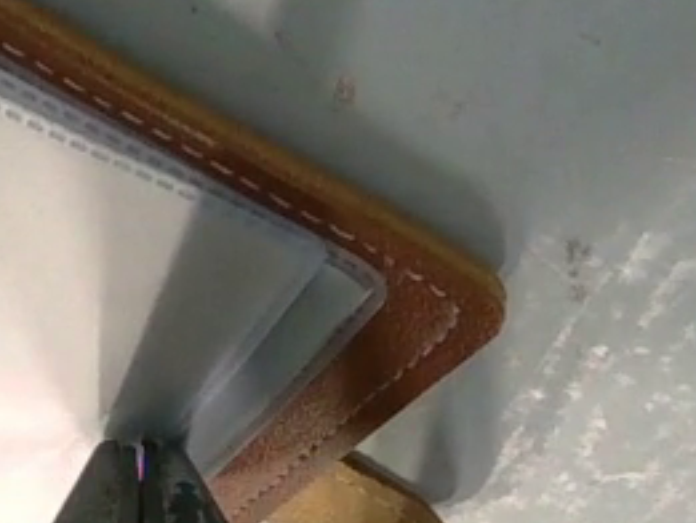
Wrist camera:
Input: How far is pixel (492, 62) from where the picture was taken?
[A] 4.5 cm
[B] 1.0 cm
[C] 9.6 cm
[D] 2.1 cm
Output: [C]
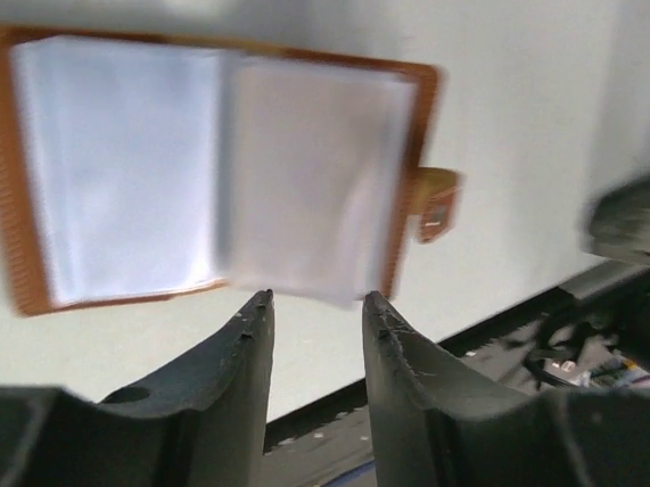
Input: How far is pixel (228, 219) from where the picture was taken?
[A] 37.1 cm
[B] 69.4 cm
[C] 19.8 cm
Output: [C]
